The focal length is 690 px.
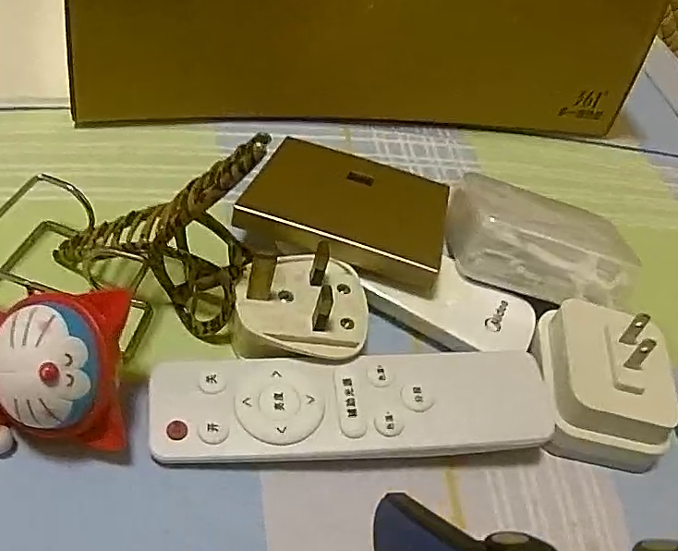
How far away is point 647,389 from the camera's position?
25.9 cm

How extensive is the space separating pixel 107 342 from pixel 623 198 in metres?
0.324

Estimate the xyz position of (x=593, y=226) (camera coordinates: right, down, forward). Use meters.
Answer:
(0.124, -0.025, 0.317)

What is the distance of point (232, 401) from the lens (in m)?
0.230

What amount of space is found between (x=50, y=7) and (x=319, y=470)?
34.8 cm

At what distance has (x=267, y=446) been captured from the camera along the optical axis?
0.222 m

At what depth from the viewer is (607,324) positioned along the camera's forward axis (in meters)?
0.275

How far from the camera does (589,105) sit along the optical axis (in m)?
0.409

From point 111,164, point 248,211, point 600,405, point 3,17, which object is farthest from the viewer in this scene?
point 3,17

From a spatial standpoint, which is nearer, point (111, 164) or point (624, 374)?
point (624, 374)

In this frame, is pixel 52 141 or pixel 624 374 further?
pixel 52 141

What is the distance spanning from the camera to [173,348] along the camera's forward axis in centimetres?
25.2

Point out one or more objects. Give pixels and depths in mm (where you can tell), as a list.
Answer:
- open cardboard box (338, 15): 317 mm
- flat gold box (344, 217): 287 mm
- three-pin plug (298, 310): 254 mm
- white plug adapter (606, 383): 256 mm
- Doraemon toy (43, 375): 184 mm
- braided cord (167, 221)

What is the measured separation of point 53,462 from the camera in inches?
8.24

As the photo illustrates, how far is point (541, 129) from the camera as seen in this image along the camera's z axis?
415 millimetres

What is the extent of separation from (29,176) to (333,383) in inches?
6.91

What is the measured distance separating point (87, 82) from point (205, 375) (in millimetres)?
167

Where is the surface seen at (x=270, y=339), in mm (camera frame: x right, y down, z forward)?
(-24, 23, 243)
